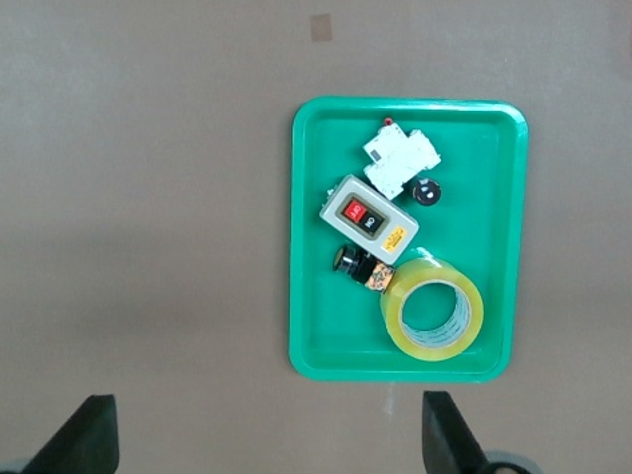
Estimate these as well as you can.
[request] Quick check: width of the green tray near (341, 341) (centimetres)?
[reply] Approximately 26.2 centimetres.
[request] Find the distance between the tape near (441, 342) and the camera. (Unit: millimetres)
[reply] That's 599 millimetres.
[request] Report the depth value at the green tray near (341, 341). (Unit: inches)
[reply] The depth is 25.1 inches.
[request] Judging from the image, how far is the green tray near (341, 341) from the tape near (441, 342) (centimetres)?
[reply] That's roughly 12.0 centimetres.
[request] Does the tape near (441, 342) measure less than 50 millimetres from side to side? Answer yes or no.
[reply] No
